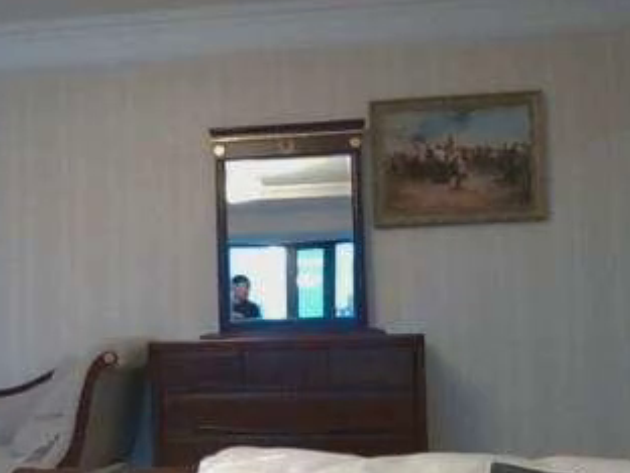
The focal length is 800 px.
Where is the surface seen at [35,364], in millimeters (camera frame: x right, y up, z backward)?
(-1367, -626, -3770)

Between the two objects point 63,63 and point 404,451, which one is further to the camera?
point 63,63

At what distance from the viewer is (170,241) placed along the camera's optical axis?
3.809 meters

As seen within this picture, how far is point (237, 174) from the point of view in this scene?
12.442ft

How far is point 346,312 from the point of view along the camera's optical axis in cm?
370.0

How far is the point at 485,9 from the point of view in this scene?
385.1 cm

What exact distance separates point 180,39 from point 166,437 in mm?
1920

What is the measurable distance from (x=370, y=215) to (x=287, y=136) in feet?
1.752

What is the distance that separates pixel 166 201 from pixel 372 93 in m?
1.104

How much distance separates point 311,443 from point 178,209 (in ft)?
4.364

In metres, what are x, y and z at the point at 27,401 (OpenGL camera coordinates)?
(-1.364, -0.778, -3.639)

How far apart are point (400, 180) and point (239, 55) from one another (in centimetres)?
98.8

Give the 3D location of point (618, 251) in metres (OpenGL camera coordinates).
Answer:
(1.369, -0.075, -3.688)

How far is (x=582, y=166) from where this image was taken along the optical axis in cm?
374.4

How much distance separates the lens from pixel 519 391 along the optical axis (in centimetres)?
363.1

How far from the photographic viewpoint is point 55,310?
3.800m

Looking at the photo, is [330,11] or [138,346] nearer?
[138,346]

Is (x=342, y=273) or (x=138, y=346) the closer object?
(x=138, y=346)

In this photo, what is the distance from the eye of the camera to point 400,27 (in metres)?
3.865

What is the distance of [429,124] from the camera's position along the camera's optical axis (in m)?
3.801

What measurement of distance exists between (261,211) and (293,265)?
0.985ft
